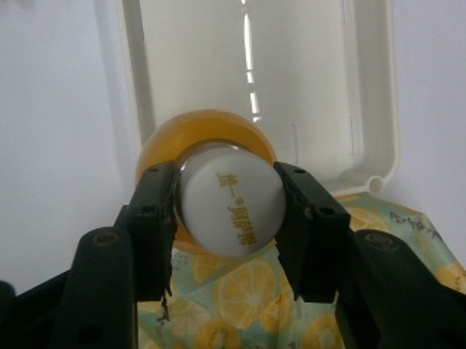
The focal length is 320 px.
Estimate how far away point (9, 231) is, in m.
0.248
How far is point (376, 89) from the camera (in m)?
0.261
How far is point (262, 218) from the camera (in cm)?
9.0
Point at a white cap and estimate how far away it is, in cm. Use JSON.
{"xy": [232, 205], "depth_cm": 9.0}
